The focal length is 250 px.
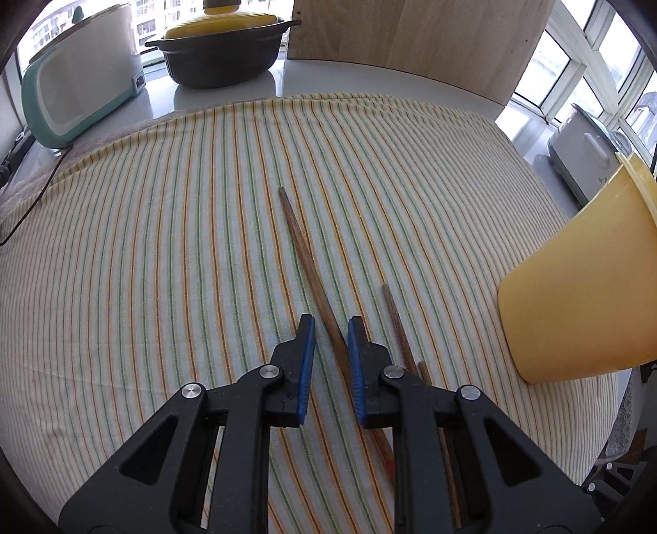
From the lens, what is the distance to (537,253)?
4.83 inches

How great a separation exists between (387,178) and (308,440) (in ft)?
0.595

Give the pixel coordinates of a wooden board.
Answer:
(410, 32)

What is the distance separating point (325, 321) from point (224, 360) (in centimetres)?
5.6

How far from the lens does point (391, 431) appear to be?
10.7 cm

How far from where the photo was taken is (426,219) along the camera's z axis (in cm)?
17.3

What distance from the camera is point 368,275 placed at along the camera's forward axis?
145 millimetres

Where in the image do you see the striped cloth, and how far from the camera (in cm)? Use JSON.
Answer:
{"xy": [164, 246], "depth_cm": 12.9}

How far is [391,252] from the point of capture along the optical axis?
155 millimetres

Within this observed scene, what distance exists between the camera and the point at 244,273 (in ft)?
0.432

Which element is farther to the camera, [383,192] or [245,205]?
[383,192]

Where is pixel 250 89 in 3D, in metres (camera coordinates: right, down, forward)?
(-0.090, -0.194, 0.232)

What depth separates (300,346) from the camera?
94 millimetres

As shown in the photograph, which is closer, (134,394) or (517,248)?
(134,394)

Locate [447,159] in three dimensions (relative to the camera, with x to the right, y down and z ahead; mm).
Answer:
(119, -100, 220)

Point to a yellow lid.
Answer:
(220,26)

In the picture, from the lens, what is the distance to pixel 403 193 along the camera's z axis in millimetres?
182

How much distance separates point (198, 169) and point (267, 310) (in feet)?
0.382

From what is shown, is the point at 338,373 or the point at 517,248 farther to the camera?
the point at 517,248

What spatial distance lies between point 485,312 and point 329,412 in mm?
121
